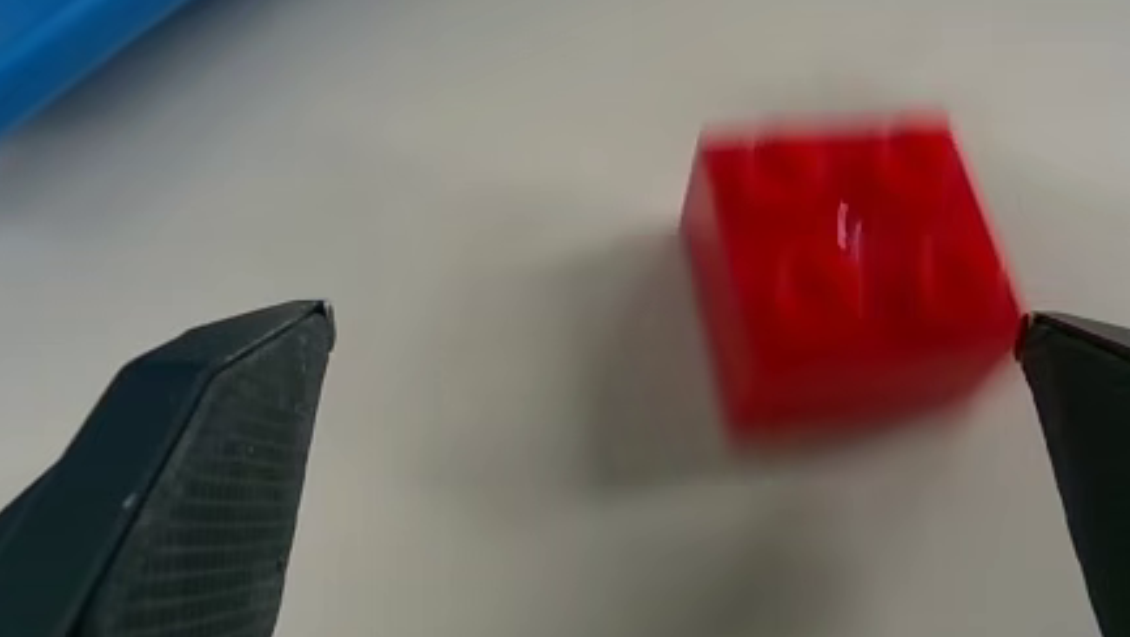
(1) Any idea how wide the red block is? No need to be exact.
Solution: Approximately 4cm.
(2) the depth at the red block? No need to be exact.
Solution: Approximately 12cm.
